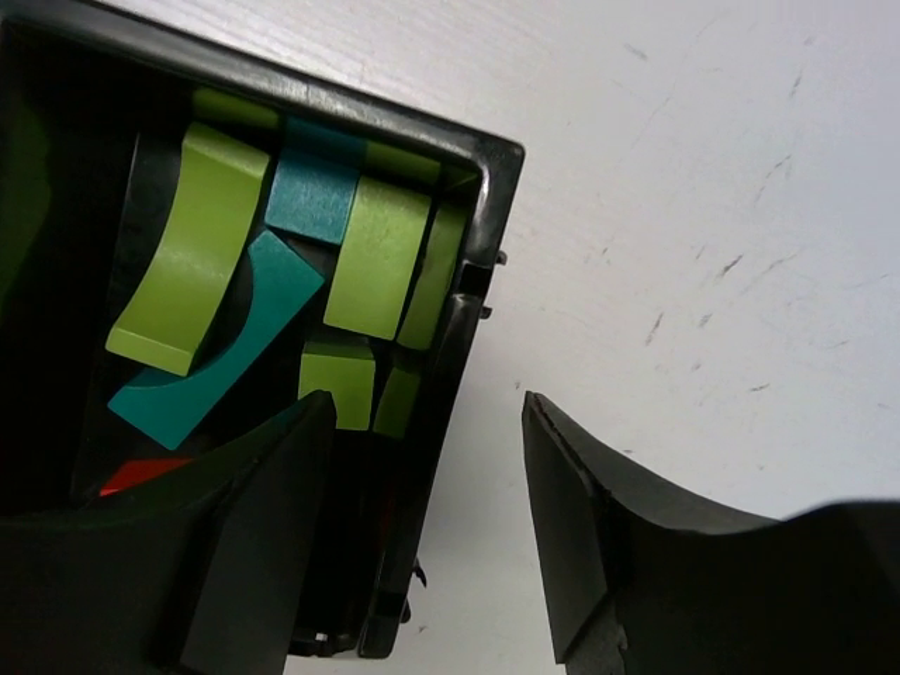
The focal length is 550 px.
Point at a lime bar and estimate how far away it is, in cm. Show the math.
Pixel: (161, 329)
Opposite edges: (148, 364), (234, 140)
Apparent size = √((234 − 148)² + (364 − 140)²) = 240 px
Actual size ≈ 7.4 cm
Distance from the camera = focal length × actual size ÷ apparent size = 550 × 7.4 ÷ 240 = 17.0 cm
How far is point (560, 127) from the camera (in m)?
0.211
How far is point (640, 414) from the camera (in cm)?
24.3
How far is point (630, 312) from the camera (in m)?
0.233
